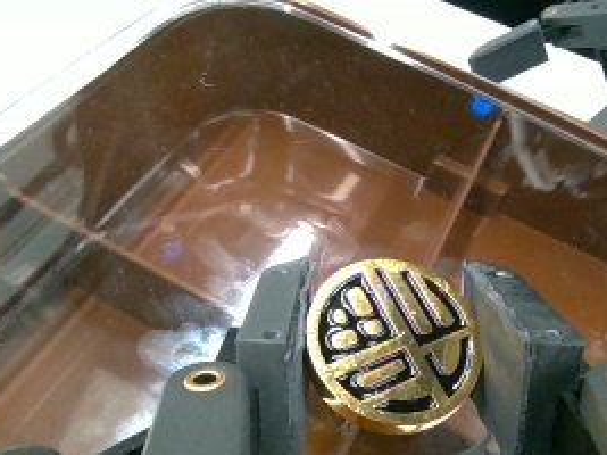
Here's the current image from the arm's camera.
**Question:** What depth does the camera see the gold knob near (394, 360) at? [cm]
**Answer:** 9.1

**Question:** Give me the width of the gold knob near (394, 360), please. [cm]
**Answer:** 3.1

